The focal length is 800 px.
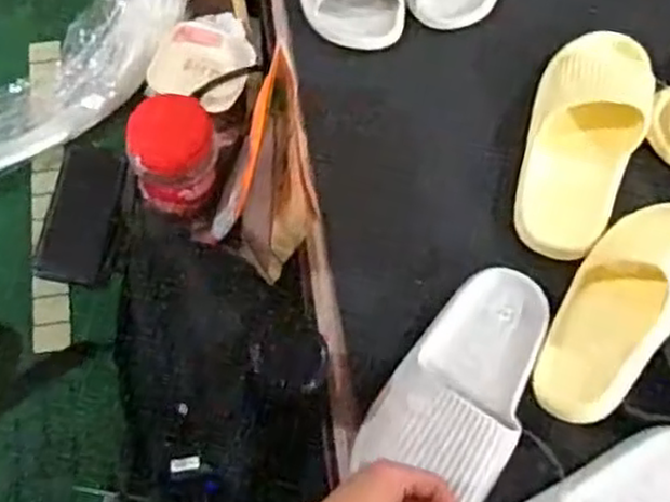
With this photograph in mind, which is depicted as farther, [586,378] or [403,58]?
[403,58]

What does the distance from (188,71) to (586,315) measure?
0.494 m

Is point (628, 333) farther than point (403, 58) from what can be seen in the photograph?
No

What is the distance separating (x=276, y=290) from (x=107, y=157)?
0.253 meters

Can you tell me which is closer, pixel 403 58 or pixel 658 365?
pixel 658 365

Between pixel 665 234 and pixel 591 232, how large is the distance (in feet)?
0.230

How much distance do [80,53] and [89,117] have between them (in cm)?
8.1

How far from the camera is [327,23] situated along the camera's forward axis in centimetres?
86.9

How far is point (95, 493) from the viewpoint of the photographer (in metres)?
0.786

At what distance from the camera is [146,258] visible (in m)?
0.852

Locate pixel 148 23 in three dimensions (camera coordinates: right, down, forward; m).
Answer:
(-0.229, -0.280, 0.944)

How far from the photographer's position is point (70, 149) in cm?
89.4

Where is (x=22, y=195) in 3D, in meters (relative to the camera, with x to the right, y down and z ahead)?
(-0.354, -0.063, 0.881)

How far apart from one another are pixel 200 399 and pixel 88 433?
12.0cm

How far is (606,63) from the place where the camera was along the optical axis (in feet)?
2.756

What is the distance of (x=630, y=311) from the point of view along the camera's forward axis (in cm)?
73.8

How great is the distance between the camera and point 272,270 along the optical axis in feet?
2.684

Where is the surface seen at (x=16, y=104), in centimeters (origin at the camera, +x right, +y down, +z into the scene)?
(-37.7, -17.4, 91.1)

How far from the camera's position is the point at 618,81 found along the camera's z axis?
828 millimetres

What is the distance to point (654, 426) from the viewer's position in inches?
29.60
